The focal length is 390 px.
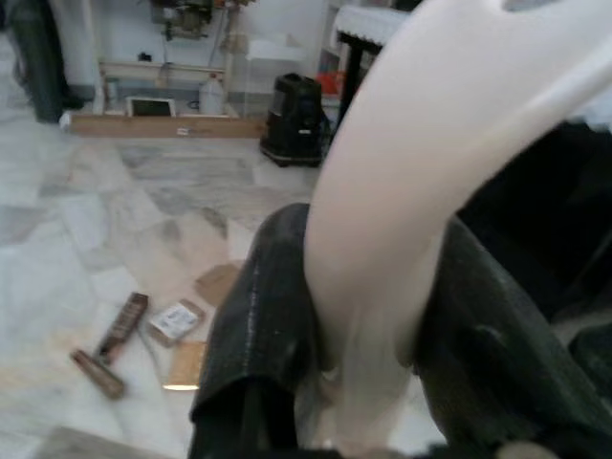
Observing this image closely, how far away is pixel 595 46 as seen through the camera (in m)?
0.061

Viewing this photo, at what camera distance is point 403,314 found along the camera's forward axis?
62 mm

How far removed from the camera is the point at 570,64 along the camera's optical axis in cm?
6.0

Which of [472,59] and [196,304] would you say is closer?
[472,59]

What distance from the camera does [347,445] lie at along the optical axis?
0.287 feet

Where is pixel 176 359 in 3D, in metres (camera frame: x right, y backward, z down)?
(-0.312, -0.922, 0.327)

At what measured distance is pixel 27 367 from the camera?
857 millimetres

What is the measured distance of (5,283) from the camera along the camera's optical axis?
3.396ft

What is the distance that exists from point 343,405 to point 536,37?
74 millimetres

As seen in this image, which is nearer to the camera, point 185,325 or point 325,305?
point 325,305

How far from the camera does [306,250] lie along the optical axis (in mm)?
65

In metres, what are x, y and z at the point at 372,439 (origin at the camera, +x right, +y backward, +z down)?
(0.015, -0.089, 0.050)

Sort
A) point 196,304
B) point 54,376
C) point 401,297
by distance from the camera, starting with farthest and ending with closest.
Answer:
point 196,304
point 54,376
point 401,297

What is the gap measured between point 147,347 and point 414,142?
1018mm

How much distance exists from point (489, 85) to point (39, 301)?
1.208 m

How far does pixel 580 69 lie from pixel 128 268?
1.258m

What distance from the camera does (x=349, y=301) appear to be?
61 millimetres
